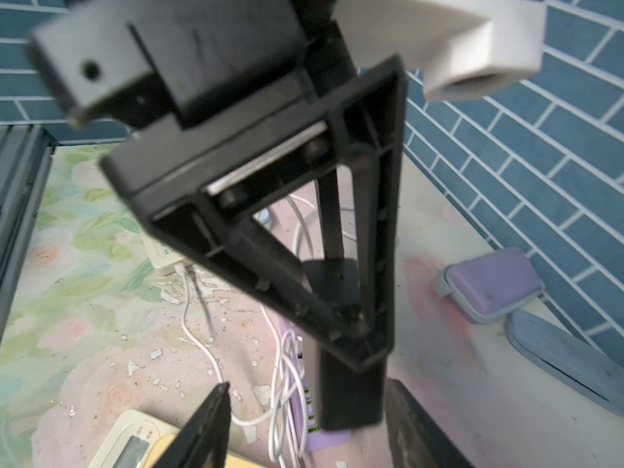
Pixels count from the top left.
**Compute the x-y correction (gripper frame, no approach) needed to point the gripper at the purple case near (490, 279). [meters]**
The alignment correction needed for the purple case near (490, 279) in gripper coordinates is 0.271 m right and 0.125 m down.

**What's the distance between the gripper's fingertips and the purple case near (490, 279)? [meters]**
Roughly 0.394 m.

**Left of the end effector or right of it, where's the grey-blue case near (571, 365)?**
Should be right.

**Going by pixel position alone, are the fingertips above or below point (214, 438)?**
In the photo, the fingertips are above point (214, 438).

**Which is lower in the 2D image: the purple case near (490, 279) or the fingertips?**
The fingertips are lower in the 2D image.

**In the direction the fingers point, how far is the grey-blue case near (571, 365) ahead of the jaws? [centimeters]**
The grey-blue case near (571, 365) is 17.8 cm ahead.

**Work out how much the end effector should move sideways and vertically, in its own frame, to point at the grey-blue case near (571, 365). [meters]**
It's 0.348 m right and 0.196 m down in the gripper's frame.

